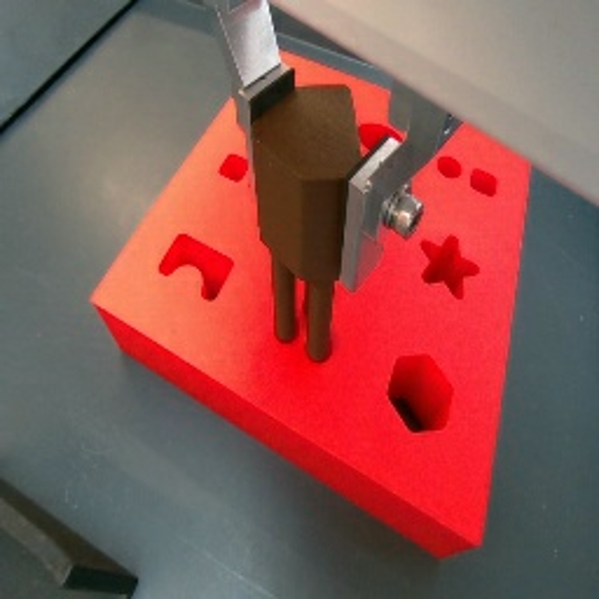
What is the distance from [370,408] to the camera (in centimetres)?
18.9

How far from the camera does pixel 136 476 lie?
0.721 ft

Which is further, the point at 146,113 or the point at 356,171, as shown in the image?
the point at 146,113

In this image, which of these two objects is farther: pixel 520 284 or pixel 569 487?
pixel 520 284

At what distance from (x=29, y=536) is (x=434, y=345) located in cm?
20.5

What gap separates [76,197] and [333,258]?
10.49 inches

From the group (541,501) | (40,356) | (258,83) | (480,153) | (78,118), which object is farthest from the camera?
(78,118)

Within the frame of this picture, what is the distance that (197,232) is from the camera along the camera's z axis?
0.234 m

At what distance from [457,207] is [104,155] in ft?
0.988

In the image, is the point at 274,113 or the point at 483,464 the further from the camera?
the point at 483,464

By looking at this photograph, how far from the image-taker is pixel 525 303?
278 millimetres

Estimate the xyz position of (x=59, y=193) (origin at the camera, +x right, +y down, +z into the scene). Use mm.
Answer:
(-201, -69, 311)

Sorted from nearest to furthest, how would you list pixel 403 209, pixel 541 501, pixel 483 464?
pixel 403 209 → pixel 483 464 → pixel 541 501

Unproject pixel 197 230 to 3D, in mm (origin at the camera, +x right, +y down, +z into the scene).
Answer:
(-61, -33, 234)

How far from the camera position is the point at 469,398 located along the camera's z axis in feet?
0.630

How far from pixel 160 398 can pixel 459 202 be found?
0.226m

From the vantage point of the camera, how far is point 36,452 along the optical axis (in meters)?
0.224

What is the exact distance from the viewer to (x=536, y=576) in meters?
0.204

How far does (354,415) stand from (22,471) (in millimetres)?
201

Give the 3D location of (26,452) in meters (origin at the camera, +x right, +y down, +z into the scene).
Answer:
(-0.165, 0.071, 0.224)

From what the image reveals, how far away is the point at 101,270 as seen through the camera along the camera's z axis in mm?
280

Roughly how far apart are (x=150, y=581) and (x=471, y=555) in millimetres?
180

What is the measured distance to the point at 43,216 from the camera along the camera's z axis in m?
0.300
